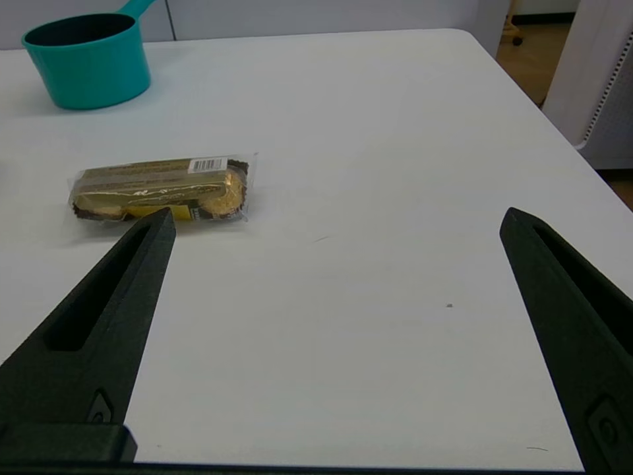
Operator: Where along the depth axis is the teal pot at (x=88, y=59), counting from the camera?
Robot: 40.0cm
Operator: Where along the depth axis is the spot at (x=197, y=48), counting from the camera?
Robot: 57.8cm
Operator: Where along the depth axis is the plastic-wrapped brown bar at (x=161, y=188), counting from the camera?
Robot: 27.4cm
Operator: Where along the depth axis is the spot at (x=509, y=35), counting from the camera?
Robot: 267.2cm
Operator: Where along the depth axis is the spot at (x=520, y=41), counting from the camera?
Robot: 262.0cm
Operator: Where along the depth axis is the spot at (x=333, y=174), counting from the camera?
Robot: 33.3cm
